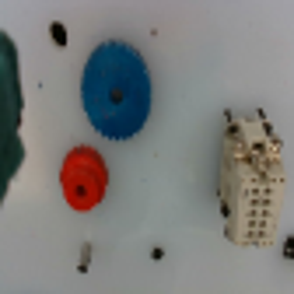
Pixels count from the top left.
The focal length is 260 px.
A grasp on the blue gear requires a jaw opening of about 7.0 cm.
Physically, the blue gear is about 9.9 cm in length.
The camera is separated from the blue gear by 26.2 cm.
